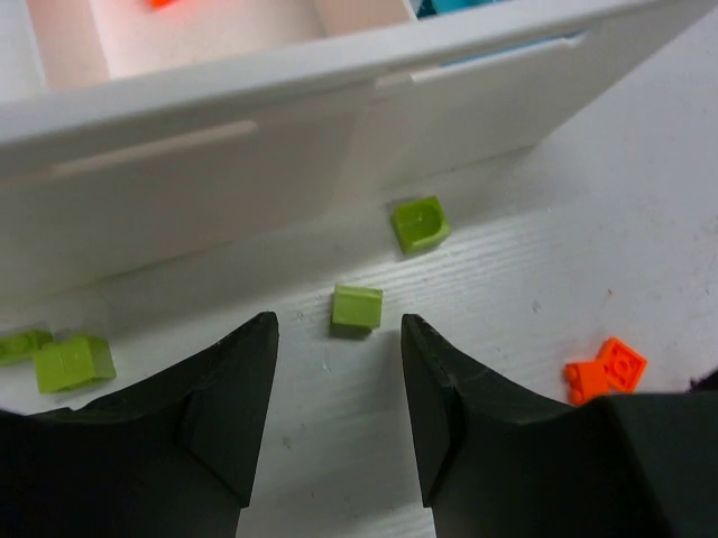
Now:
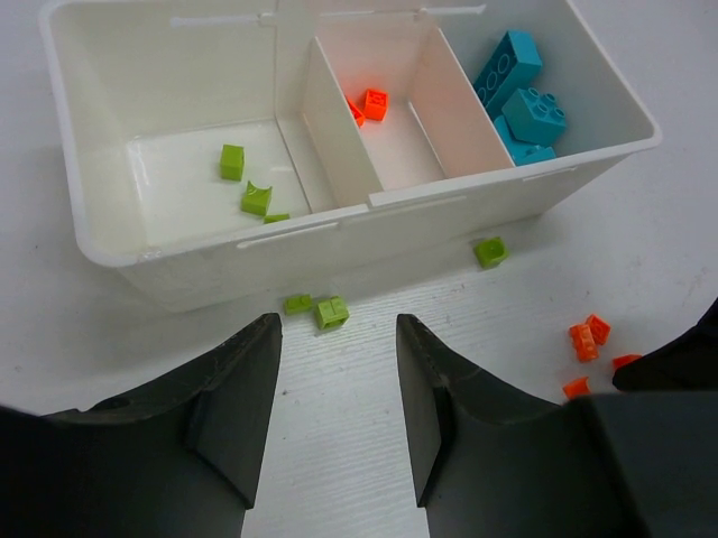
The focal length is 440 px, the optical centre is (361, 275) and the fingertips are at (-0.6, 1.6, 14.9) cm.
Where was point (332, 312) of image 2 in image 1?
[62, 370]
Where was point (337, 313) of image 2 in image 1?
[71, 371]
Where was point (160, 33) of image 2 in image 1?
out of view
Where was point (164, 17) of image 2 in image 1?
out of view
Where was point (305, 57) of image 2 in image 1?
out of view
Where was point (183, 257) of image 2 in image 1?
out of view
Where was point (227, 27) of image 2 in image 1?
out of view
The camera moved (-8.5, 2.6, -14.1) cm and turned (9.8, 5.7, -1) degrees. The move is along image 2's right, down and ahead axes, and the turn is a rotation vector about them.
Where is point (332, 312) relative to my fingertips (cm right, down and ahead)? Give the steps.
Match in image 1: (62, 370)
Lens distortion: small
Without the rotation = (62, 370) rotated by (-9.8, -5.7, 1) degrees = (-29, 458)
Parallax in x = -29 - 332 = -361 px
Pixels from centre = -29 - 361 = -390 px
Depth = (focal length * move right - pixels from centre * move ahead) / parallax = (440 * (-8.5) - (-390) * (-14.1)) / (-361) = (-3740 - 5499) / (-361) = -9239 / (-361) = 25.6 cm
Right of the camera = (x - centre x) * depth / focal length = (332 - 361) * 25.6 / 440 = -1.7 cm
Down from the camera = (y - centre y) * depth / focal length = (312 - 275) * 25.6 / 440 = 2.2 cm
Offset = (right, down, depth) - fingertips = (-1.7, 2.2, 25.6) - (-0.6, 1.6, 14.9) = (-1.1, 0.6, 10.7) cm
Between the fingers? no
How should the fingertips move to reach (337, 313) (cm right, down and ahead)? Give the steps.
Match in image 1: (71, 371)
Lens distortion: small
Without the rotation = (71, 371) rotated by (-9.8, -5.7, 1) degrees = (-18, 459)
Parallax in x = -18 - 337 = -355 px
Pixels from centre = -18 - 361 = -379 px
Depth = (focal length * move right - pixels from centre * move ahead) / parallax = (440 * (-8.5) - (-379) * (-14.1)) / (-355) = (-3740 - 5343.9) / (-355) = -9083.9 / (-355) = 25.6 cm
Right of the camera = (x - centre x) * depth / focal length = (337 - 361) * 25.6 / 440 = -1.4 cm
Down from the camera = (y - centre y) * depth / focal length = (313 - 275) * 25.6 / 440 = 2.2 cm
Offset = (right, down, depth) - fingertips = (-1.4, 2.2, 25.6) - (-0.6, 1.6, 14.9) = (-0.8, 0.6, 10.7) cm
Between the fingers? no
